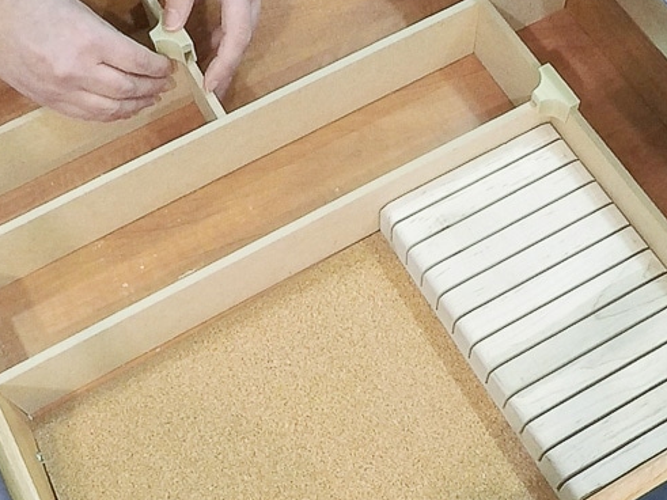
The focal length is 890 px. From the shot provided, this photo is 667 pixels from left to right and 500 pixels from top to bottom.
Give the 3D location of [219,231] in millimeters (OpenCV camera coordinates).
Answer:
(-97, -16, 782)

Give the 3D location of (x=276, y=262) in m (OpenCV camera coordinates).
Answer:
(-0.05, 0.01, 0.74)

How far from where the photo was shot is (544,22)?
847 mm

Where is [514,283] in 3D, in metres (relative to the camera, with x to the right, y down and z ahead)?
(0.15, 0.03, 0.71)

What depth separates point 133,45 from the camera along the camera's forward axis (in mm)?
719

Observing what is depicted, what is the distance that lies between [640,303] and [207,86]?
1.30 ft

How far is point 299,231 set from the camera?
28.3 inches

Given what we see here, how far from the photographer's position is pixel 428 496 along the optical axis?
0.68 m

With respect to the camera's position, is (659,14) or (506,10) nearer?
(659,14)

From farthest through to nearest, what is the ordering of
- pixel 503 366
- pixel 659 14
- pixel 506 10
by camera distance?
pixel 506 10
pixel 503 366
pixel 659 14

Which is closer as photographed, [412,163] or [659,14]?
[659,14]

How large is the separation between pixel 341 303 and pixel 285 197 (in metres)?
0.11

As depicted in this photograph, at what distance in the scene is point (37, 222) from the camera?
73 centimetres

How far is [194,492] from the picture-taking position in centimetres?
69

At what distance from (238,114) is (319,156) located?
9 centimetres

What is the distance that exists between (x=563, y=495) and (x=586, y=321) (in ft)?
0.45

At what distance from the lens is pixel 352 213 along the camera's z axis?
74 cm

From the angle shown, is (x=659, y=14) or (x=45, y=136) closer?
(x=659, y=14)

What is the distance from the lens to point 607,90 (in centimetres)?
81

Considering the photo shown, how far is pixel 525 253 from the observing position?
2.37 ft

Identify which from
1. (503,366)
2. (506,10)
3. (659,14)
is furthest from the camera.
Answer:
(506,10)

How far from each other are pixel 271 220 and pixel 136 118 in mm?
155

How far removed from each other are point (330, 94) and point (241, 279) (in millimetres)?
182
